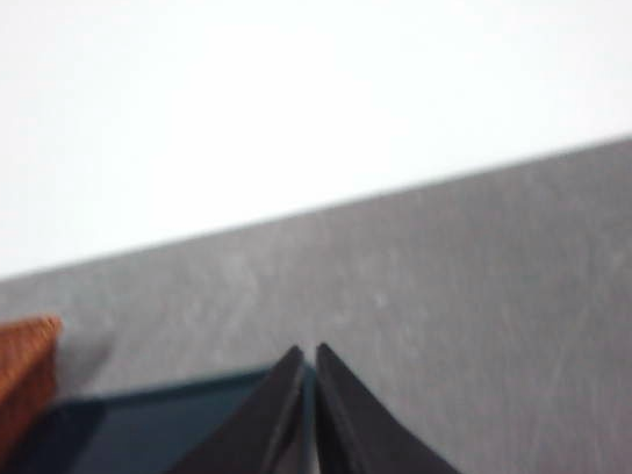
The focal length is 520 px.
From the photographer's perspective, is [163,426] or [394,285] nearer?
[163,426]

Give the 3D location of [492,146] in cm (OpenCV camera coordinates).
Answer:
(23.4, -12.0, 70.3)

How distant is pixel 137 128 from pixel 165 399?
424mm

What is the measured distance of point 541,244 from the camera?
1.716 ft

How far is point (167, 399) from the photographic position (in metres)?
0.46

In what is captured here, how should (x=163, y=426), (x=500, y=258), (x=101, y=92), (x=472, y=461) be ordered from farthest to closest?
(x=101, y=92)
(x=500, y=258)
(x=163, y=426)
(x=472, y=461)

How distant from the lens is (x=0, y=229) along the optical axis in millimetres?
830

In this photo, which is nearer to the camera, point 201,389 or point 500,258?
point 201,389

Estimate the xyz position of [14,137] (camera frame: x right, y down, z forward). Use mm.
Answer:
(-440, -145, 761)

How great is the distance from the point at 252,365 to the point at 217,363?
0.130 ft

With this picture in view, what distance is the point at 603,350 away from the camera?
1.231ft

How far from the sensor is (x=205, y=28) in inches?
26.43

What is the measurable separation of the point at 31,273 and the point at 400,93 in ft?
2.15

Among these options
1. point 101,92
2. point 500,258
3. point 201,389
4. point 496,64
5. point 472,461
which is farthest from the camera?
point 101,92

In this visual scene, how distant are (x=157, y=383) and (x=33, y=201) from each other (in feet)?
1.54

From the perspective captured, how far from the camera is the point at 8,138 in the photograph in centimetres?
76.2

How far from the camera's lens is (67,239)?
0.83 m

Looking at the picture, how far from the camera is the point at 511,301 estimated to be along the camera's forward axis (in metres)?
0.45

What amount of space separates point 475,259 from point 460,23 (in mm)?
305

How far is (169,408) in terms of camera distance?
445 mm

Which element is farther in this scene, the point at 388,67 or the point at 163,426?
the point at 388,67

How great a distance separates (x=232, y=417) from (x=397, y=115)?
0.65m

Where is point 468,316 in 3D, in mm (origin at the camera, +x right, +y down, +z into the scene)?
(130, 68, 450)
